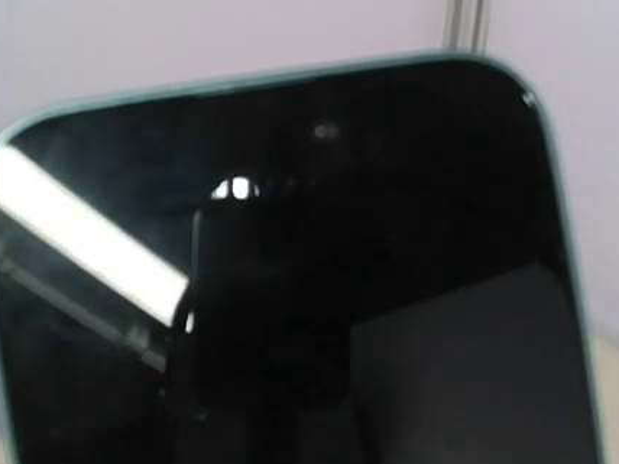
How much distance separates the camera from the point at (271,364)? In metres, please. No need to be exact.
0.10 meters

Distance of the point at (19,353) from the lens? In metres, please. No need to be exact.
0.09 meters

Please compute the straight-line distance between the point at (145,428) and the point at (271,364). In metres, please. No need to be exact.
0.02 meters

